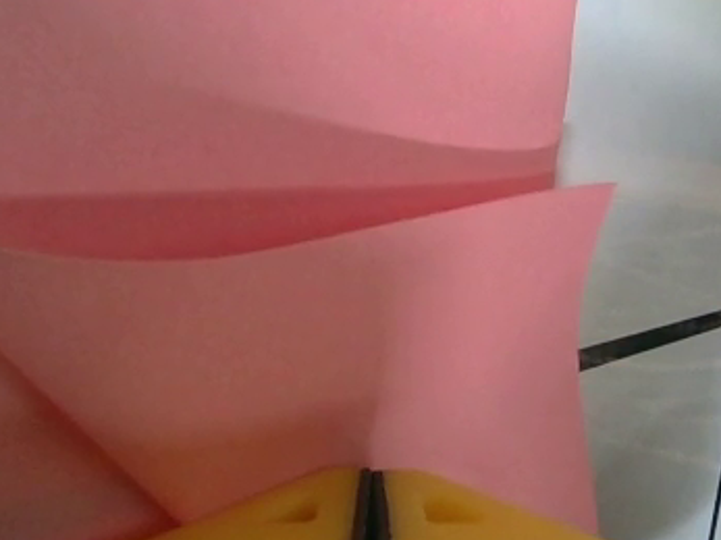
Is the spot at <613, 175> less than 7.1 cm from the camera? no
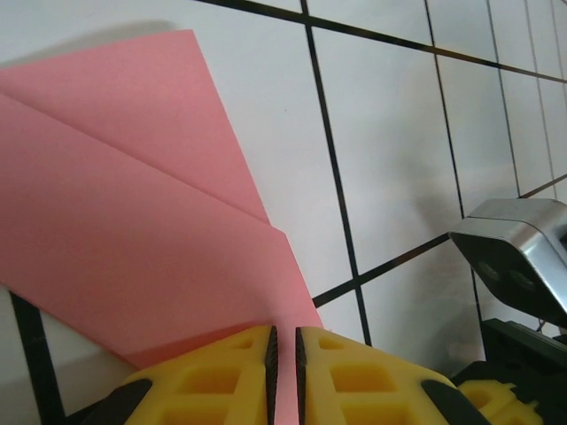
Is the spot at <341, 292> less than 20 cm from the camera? yes
